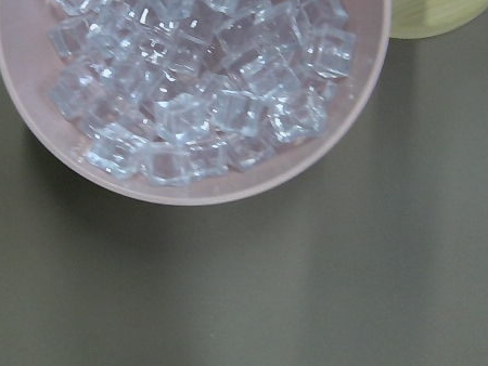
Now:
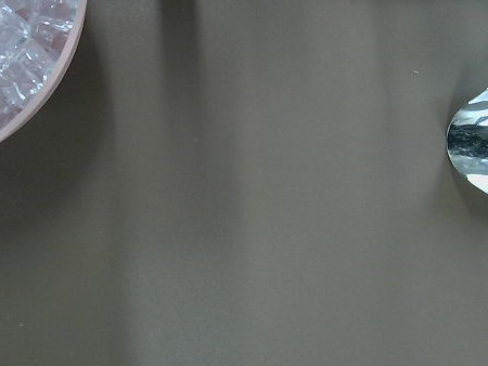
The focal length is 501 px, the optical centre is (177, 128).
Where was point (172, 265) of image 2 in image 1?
[362, 303]
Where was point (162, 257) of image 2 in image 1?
[353, 293]
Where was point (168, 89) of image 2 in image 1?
[379, 135]
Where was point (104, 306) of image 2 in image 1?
[293, 331]
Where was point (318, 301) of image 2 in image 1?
out of view
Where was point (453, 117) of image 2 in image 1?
out of view
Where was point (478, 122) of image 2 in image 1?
out of view
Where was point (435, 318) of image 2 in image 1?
out of view
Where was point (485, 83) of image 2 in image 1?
out of view
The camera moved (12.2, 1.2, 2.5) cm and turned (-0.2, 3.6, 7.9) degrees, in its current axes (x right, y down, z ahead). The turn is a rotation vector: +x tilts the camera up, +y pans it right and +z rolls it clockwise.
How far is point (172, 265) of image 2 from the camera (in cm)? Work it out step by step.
Same point in image 1: (362, 303)
Lens distortion: small
Without the rotation = (362, 303) rotated by (0.2, -3.6, -7.9) degrees = (348, 273)
Disparity in x = 348 − 172 = 176 px
Pixels from centre = 348 − 177 = 171 px
Depth = (focal length × move right − pixels from centre × move ahead) ÷ disparity = (501 × 12.2 − 171 × 2.5) ÷ 176 = (6112.2 − 427.5) ÷ 176 = 5684.7 ÷ 176 = 32.3 cm
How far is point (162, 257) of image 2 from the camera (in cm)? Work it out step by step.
Same point in image 1: (353, 293)
Lens distortion: small
Without the rotation = (353, 293) rotated by (0.2, -3.6, -7.9) degrees = (339, 265)
Disparity in x = 339 − 162 = 177 px
Pixels from centre = 339 − 177 = 162 px
Depth = (focal length × move right − pixels from centre × move ahead) ÷ disparity = (501 × 12.2 − 162 × 2.5) ÷ 177 = (6112.2 − 405) ÷ 177 = 5707.2 ÷ 177 = 32.2 cm
